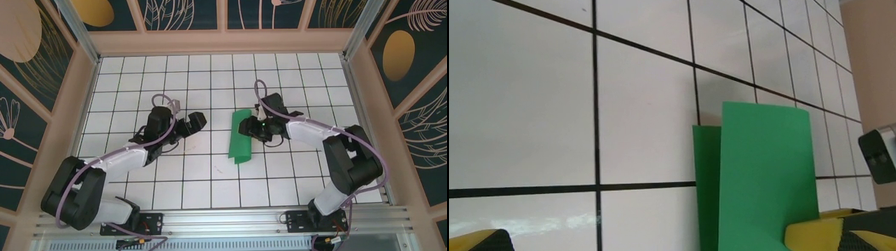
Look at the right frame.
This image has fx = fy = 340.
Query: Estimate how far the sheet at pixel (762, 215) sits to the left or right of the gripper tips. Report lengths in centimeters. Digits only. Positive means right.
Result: +6.2
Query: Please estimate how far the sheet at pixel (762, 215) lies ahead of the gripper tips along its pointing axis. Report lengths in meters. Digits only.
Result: 0.113
